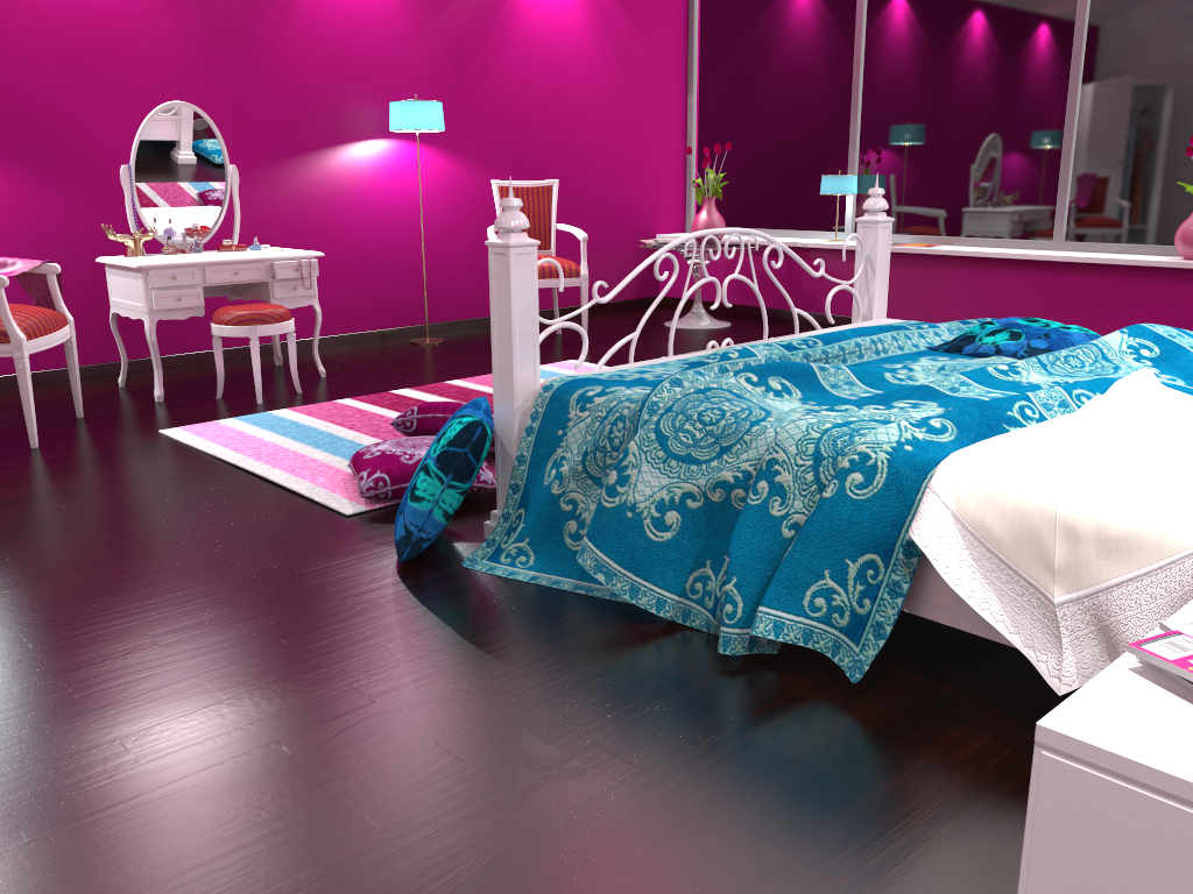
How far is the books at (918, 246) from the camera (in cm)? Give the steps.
Edge pixels: (892, 245), (939, 246)
Actual size ≈ 28.2 cm
Size in pixels = √((939 − 892)² + (246 − 245)²) = 47 px
Focal length ≈ 1030 px
Distance from the camera = focal length × actual size / size in pixels = 1030 × 28.2 / 47 = 618.0 cm
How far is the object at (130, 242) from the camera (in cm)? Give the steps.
Edge pixels: (101, 226), (154, 233)
Actual size ≈ 23.7 cm
Size in pixels = √((154 − 101)² + (233 − 226)²) = 53 px
Distance from the camera = focal length × actual size / size in pixels = 1030 × 23.7 / 53 = 460.6 cm
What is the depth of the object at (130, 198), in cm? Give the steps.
Edge pixels: (123, 164), (136, 232)
Actual size ≈ 31.1 cm
Size in pixels = √((136 − 123)² + (232 − 164)²) = 69 px
Distance from the camera = focal length × actual size / size in pixels = 1030 × 31.1 / 69 = 464.2 cm
